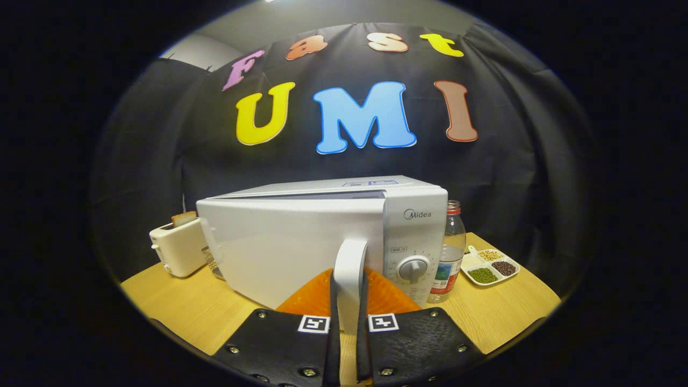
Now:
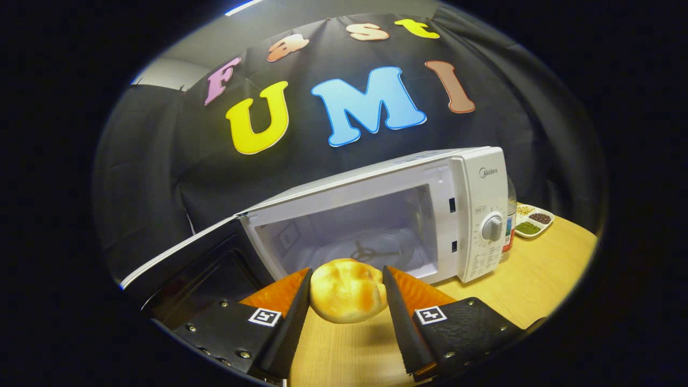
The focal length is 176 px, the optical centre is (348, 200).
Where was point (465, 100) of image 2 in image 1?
[468, 128]
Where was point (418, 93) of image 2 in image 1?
[416, 114]
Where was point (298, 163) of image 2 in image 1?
[284, 163]
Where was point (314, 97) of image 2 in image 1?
[314, 102]
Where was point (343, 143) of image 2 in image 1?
[328, 152]
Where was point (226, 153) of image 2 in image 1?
[227, 139]
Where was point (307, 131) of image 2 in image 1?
[302, 133]
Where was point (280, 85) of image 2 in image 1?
[288, 85]
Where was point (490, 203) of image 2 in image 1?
[414, 246]
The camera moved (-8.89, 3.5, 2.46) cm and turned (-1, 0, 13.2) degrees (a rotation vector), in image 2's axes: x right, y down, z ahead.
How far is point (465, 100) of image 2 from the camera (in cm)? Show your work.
Same point in image 1: (468, 128)
Lens distortion: too large to triangulate
Estimated depth ≈ 44.5 cm
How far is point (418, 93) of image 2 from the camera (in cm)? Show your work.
Same point in image 1: (416, 114)
Lens distortion: too large to triangulate
Estimated depth ≈ 45.4 cm
